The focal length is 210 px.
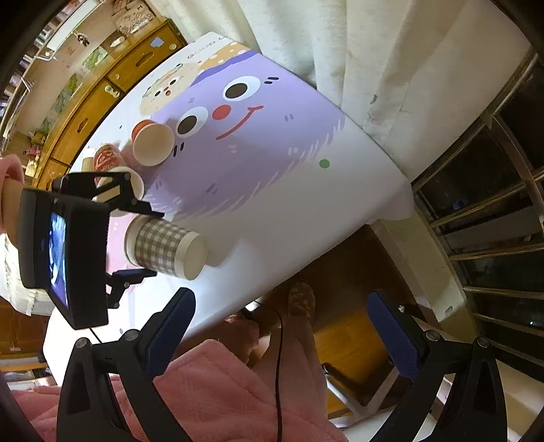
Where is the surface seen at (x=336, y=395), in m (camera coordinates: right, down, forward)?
(0.244, 0.714, 0.694)

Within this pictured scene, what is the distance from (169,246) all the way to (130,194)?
2.76 inches

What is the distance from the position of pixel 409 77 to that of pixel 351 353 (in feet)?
3.188

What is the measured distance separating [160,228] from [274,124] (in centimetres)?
20.4

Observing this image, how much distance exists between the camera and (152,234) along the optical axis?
19.3 cm

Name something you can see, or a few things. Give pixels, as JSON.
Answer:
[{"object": "wooden cabinet", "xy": [102, 85]}]

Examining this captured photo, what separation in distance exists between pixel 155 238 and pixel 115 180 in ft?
0.250

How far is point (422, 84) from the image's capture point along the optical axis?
0.377 feet

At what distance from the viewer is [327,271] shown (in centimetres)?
86.7

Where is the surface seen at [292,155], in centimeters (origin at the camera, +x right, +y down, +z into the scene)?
(1.5, -10.0, 25.5)

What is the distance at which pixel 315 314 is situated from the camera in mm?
847

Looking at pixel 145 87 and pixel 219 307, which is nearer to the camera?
pixel 219 307

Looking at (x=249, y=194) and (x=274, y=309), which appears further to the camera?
(x=274, y=309)

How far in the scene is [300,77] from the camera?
292mm

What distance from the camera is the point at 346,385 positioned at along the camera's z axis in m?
0.759

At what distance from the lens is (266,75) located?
28.8 centimetres

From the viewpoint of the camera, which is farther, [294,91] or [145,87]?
[145,87]

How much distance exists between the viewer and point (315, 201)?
24.2 centimetres
